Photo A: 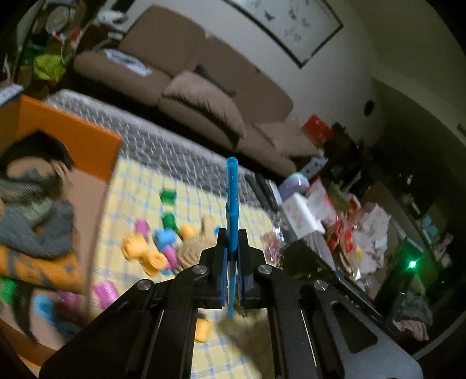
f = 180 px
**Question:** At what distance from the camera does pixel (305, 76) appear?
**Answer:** about 1.702 meters

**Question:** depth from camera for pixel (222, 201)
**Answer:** about 0.460 meters

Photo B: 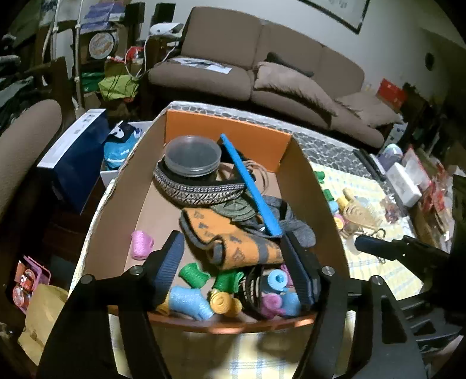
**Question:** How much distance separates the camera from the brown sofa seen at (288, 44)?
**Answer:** about 1.140 meters

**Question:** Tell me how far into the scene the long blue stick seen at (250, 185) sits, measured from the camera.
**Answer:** about 0.254 meters

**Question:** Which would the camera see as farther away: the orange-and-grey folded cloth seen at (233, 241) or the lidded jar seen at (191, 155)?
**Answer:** the lidded jar

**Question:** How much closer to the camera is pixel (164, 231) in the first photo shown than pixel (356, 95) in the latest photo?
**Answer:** 1.072 meters

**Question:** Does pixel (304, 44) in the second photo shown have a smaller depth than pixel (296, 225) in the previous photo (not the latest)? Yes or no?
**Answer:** no

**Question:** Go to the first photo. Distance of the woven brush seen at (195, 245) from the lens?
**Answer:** about 0.264 meters

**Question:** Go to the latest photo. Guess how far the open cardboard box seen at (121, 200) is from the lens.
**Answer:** about 0.170 meters

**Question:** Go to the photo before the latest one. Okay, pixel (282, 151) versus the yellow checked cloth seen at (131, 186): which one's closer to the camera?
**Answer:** the yellow checked cloth seen at (131, 186)

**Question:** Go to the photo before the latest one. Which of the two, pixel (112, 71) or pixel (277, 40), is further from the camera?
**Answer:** pixel (277, 40)

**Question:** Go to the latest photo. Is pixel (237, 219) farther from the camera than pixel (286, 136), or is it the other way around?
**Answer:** pixel (286, 136)

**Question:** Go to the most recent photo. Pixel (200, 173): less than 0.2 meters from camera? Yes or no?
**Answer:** no

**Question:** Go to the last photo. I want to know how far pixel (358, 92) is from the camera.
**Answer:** about 1.366 meters

